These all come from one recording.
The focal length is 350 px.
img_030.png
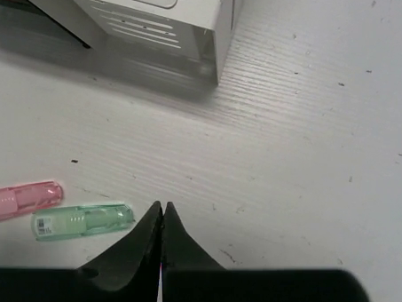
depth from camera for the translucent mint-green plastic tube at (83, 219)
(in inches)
10.9in.

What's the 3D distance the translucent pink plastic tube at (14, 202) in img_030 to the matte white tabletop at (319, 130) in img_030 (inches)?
10.2in.

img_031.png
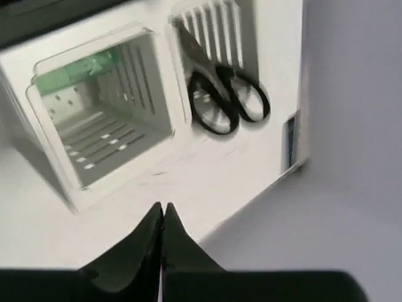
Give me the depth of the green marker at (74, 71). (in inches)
10.1in.

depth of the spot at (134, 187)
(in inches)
16.2in.

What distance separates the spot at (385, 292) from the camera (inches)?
19.6in.

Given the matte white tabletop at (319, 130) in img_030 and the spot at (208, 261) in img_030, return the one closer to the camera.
The spot at (208, 261) in img_030.

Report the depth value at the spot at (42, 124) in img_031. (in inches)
7.2in.

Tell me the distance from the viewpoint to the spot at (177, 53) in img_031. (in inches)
9.0in.

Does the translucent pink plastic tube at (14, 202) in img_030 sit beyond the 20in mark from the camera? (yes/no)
No.

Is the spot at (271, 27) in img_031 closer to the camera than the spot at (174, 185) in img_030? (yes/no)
No.

